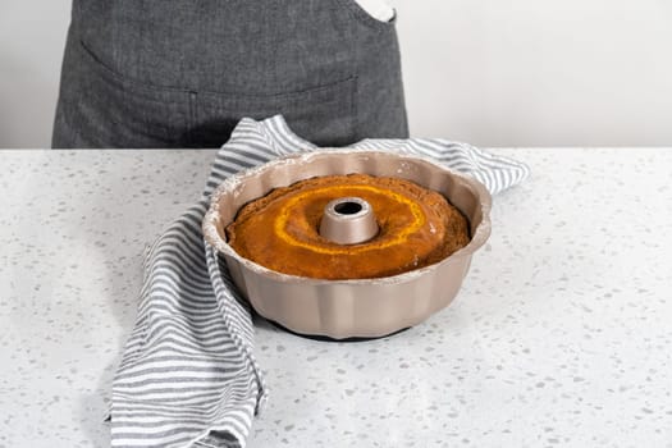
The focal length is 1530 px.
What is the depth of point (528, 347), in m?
1.39
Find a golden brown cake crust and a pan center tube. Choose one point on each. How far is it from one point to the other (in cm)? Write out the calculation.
Golden brown cake crust: pixel (324, 259), depth ≈ 134.3 cm
Pan center tube: pixel (348, 222), depth ≈ 136.0 cm
Gap across the image ≈ 3.9 cm
Depth gap = 136.0 - 134.3 = 1.7 cm
Total distance = sqrt(gap across the image^2 + depth gap^2) = sqrt(3.9^2 + 1.7^2) = 4.3 cm
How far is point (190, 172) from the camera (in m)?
1.70
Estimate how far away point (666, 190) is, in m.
1.65
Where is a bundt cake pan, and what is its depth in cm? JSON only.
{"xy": [359, 293], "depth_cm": 132.8}
